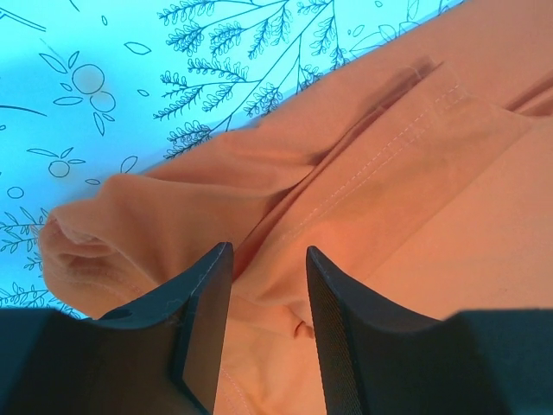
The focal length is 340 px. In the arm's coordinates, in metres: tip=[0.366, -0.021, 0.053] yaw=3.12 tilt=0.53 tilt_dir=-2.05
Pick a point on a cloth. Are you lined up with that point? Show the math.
Cloth: at (406, 166)
Going straight down, the gripper lands at: (258, 234)
Gap right in the picture ≈ 0.078 m
Gap up in the picture ≈ 0.029 m
Picture right, in the arm's axes = (cos(yaw), sin(yaw)) = (cos(3.12), sin(3.12)) = (-1.000, 0.022)
Picture up, in the arm's axes = (-sin(yaw), cos(yaw)) = (-0.022, -1.000)
Move = gap right × picture right + gap up × picture up = 0.078 × (-1.000, 0.022) + 0.029 × (-0.022, -1.000) = (-0.079, -0.027) m
Goal = tip + move = (0.366, -0.021) + (-0.079, -0.027) = (0.287, -0.048) m
Distance to move = √((-0.079)² + (-0.027)²) = 0.083 m
Lined up (within 0.02 m)? 0.083 ≥ 0.02, so no
